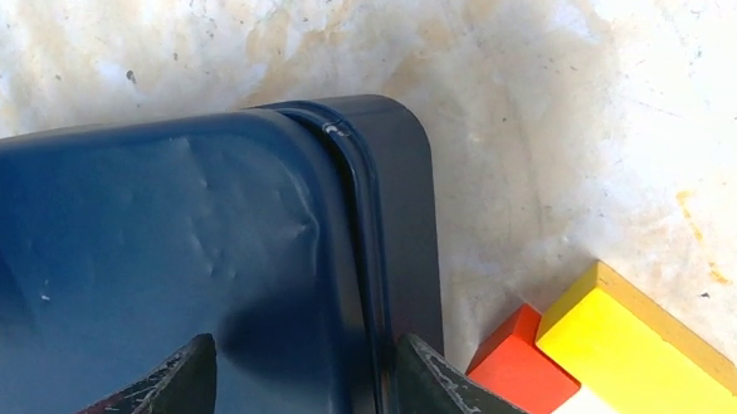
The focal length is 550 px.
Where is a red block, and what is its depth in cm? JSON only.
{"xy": [511, 368], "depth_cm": 16.4}
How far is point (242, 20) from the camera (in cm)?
19.6
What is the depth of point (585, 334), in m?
0.151
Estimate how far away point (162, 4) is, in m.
0.209
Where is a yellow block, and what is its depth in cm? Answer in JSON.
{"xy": [619, 342], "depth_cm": 14.7}
